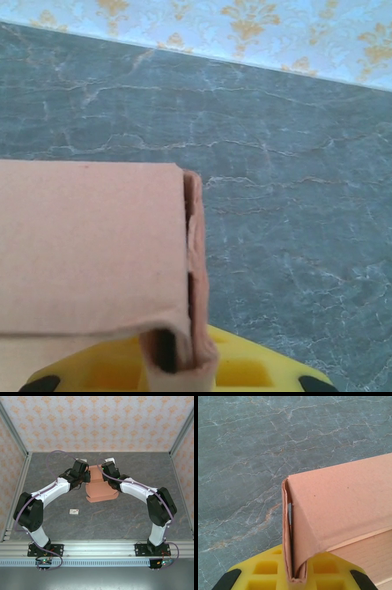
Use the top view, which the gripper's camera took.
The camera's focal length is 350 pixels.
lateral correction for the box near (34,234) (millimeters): left: 31
